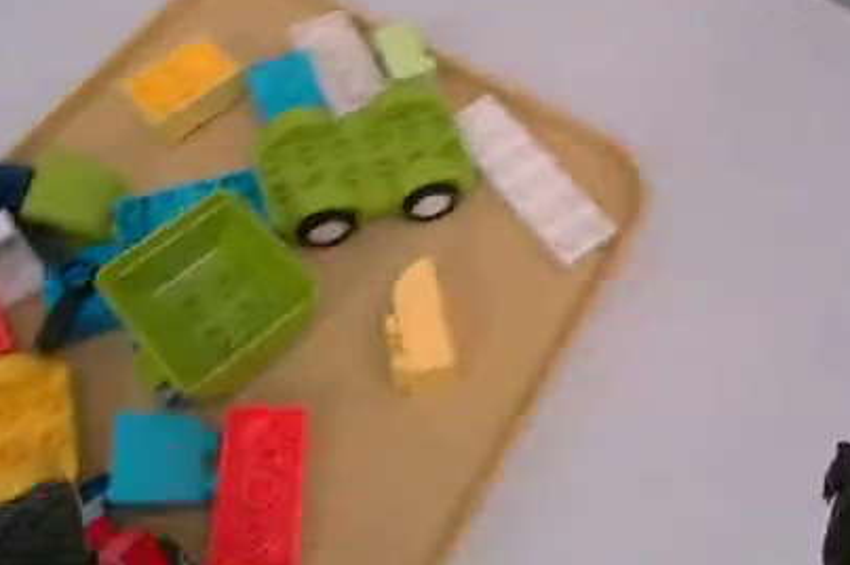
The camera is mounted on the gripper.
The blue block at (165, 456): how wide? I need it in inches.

Approximately 1.5 inches

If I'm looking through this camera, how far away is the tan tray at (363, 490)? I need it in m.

Approximately 0.327 metres

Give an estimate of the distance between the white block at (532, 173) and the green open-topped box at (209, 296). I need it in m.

Approximately 0.158 metres

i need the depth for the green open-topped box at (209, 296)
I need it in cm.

Approximately 33.7 centimetres

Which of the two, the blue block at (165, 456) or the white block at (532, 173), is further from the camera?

The white block

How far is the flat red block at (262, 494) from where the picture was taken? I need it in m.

Approximately 0.313 metres

